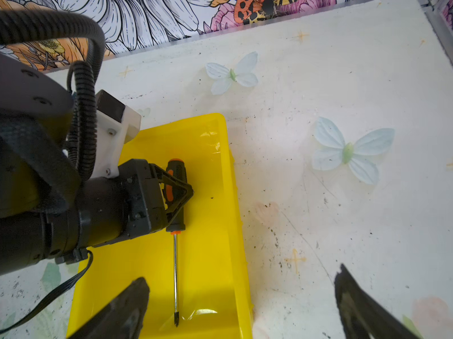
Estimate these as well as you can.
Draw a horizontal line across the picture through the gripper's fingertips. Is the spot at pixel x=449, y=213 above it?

yes

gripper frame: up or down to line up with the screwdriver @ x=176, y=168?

down

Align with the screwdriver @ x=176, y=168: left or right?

left

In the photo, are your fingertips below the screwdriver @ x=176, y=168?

yes

